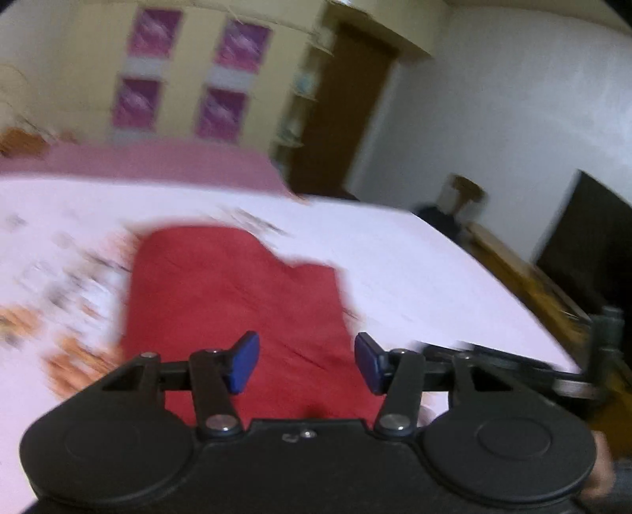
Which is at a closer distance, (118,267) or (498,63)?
(118,267)

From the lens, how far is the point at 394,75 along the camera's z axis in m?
2.79

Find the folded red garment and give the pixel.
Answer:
[233, 301]

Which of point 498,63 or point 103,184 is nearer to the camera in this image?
point 103,184

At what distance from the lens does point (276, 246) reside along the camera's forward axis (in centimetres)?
51.9

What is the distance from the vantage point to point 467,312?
21.04 inches

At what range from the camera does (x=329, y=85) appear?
265.7 centimetres

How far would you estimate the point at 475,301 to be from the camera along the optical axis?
0.59 metres

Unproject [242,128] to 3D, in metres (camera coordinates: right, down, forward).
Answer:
(-0.573, -1.202, 2.262)

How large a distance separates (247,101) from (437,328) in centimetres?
236.0

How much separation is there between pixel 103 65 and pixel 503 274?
3216 mm

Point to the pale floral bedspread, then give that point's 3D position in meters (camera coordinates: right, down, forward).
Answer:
[415,261], at (0.246, -0.018, 0.655)

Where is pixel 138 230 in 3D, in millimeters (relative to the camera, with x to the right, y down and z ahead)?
(-283, -63, 424)

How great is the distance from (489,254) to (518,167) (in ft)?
2.58

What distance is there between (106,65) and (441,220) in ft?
9.70

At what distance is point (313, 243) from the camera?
570 mm

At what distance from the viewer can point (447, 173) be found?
231.4cm

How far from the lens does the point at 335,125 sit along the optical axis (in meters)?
2.98
